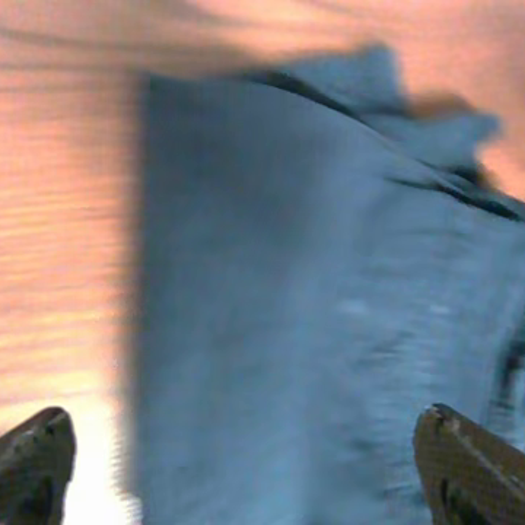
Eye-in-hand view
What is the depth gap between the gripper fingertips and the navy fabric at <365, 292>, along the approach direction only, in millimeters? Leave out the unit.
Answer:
165
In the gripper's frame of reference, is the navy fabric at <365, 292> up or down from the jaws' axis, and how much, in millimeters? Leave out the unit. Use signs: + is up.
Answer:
-61
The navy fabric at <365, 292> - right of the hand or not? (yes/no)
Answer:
Yes.
